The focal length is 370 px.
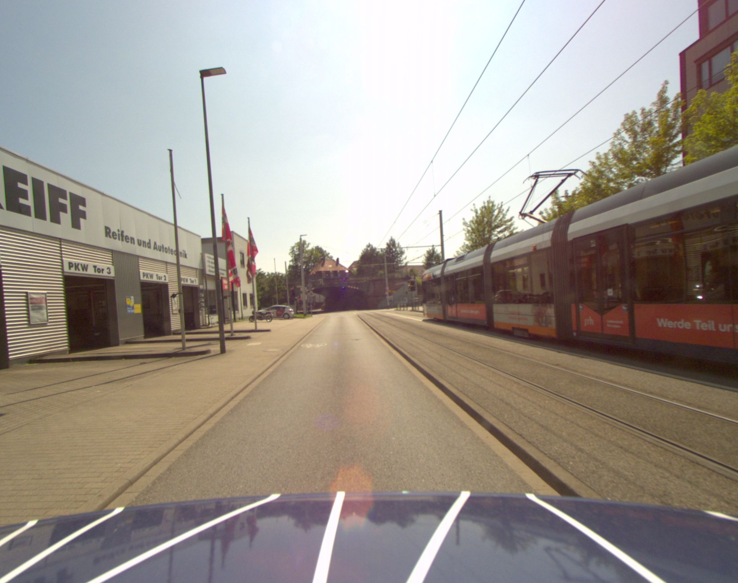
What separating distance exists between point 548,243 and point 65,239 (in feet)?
52.5

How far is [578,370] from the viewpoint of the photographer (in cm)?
742

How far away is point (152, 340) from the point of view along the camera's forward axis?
18790mm

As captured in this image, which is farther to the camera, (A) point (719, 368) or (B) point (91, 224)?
(B) point (91, 224)

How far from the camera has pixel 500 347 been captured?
11007mm

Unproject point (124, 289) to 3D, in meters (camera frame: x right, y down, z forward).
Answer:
(-11.40, -0.08, 16.24)

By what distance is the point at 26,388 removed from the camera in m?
7.90

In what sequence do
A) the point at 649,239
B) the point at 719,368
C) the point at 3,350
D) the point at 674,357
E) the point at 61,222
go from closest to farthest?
the point at 719,368 → the point at 674,357 → the point at 649,239 → the point at 3,350 → the point at 61,222

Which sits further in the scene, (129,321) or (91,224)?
(129,321)

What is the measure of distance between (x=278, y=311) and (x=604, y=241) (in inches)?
1319

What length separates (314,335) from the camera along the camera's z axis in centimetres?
1878

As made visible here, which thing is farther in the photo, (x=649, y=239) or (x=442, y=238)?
(x=442, y=238)

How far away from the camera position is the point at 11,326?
33.8ft

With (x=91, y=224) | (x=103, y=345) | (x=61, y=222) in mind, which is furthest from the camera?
(x=103, y=345)

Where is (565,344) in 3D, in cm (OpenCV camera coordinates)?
(463, 128, 918)

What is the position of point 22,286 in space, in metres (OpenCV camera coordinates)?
(-11.01, -0.17, 10.85)

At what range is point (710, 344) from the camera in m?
5.70

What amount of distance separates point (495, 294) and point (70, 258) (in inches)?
613

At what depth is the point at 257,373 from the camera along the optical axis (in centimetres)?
880

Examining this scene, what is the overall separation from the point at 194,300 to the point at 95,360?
14.6 m

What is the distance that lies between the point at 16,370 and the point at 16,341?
0.88m

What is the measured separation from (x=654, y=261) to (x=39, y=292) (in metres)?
16.4

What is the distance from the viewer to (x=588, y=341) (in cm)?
823
